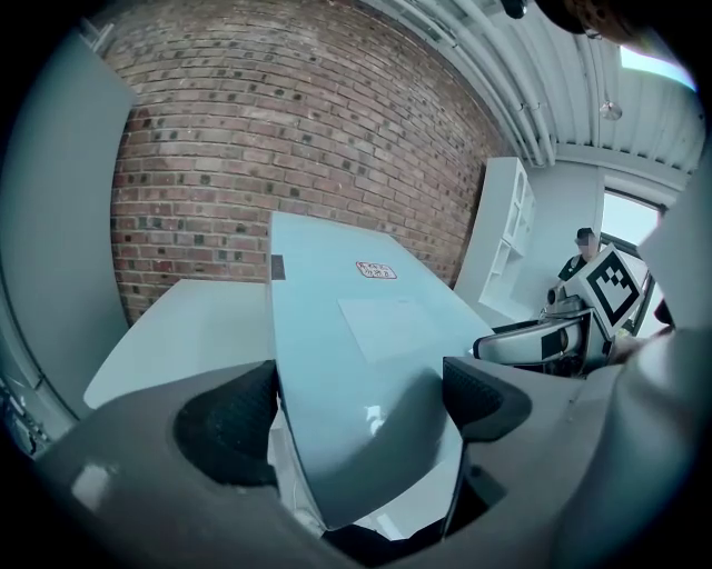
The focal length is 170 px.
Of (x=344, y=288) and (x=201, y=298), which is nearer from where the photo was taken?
(x=344, y=288)

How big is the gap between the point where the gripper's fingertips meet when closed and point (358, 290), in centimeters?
4.7

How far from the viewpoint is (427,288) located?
0.146 metres

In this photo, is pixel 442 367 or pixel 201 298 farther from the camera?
pixel 201 298

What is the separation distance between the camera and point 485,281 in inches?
42.31

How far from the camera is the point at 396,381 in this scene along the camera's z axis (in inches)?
2.97

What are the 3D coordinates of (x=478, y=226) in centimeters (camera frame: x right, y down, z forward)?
(95.3, -43.2, 112.2)

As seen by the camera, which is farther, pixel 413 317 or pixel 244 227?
pixel 244 227

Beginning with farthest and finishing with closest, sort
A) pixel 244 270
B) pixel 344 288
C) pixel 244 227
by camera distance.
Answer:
pixel 244 270 > pixel 244 227 > pixel 344 288

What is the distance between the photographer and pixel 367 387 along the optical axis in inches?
2.70

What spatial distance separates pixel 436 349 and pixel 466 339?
3.8cm

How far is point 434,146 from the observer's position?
0.804m

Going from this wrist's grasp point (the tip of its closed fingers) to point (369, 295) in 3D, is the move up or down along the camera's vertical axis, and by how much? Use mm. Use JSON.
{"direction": "up", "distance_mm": 43}

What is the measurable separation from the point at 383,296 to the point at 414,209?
0.951 metres

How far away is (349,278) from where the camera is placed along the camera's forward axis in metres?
0.120

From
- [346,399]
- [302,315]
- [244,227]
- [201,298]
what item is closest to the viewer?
[346,399]

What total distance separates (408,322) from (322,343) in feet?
0.199

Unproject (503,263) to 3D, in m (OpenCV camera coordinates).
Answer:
(1.218, -0.141, 1.144)

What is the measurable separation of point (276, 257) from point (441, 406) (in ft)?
0.459

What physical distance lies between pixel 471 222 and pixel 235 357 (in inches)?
65.85

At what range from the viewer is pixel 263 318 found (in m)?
0.464

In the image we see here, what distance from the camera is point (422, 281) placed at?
0.152m

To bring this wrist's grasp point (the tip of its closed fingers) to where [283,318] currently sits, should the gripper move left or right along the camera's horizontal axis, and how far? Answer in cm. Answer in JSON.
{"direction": "left", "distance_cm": 4.7}

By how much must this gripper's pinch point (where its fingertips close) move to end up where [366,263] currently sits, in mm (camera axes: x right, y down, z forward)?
(-1, -67, 28)

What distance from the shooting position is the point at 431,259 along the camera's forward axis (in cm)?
113.2

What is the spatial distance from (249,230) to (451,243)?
1.299m

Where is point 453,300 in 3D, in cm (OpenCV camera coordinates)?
(9.1, 1.9, 14.8)
